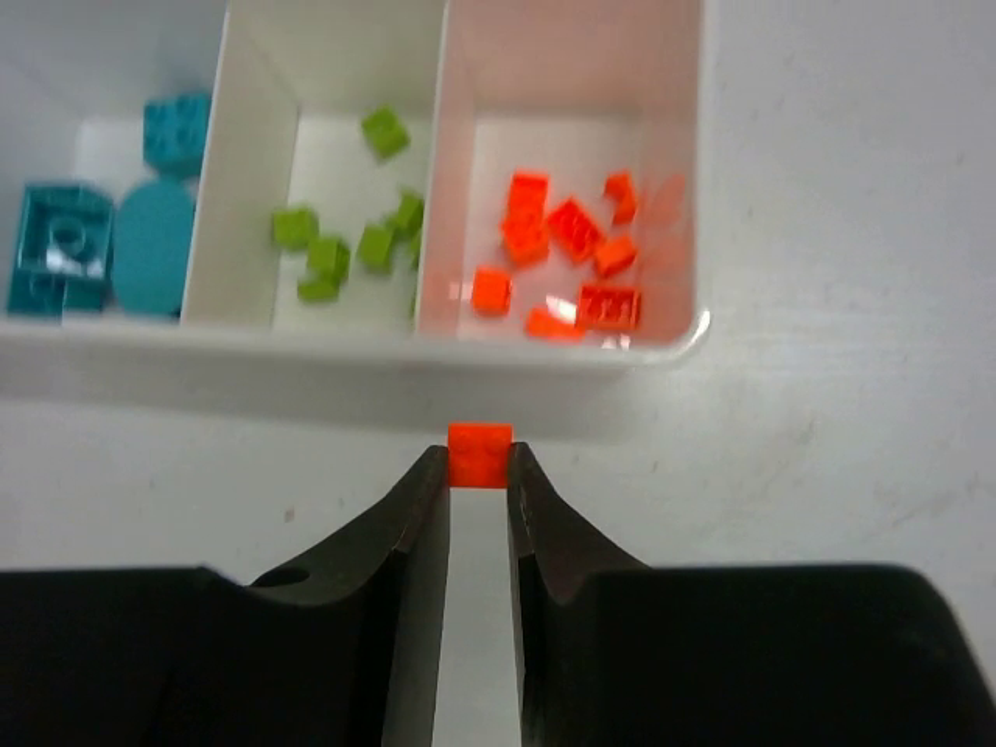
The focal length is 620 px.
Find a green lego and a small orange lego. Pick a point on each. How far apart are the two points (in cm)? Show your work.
Green lego: pixel (296, 224), depth ≈ 27.0 cm
Small orange lego: pixel (613, 256), depth ≈ 24.8 cm
Difference across the image ≈ 13.7 cm
Depth difference = 27.0 − 24.8 = 2.2 cm
Distance = √(difference across the image² + depth difference²) = √(13.7² + 2.2²) = 13.9 cm
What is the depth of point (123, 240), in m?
0.26
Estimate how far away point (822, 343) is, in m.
0.25
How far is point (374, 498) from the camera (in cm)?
26.9
